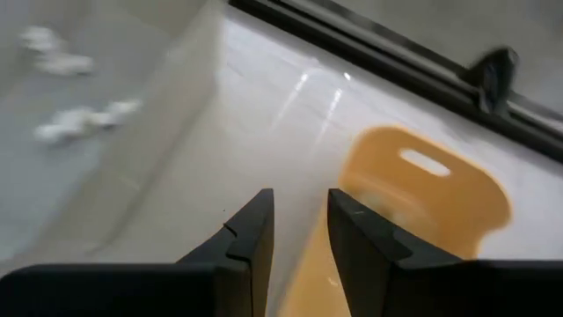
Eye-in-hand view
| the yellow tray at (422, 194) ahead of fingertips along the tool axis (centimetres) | 8.5 |
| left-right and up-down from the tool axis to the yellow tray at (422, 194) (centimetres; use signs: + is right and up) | 9.1, -4.0 |
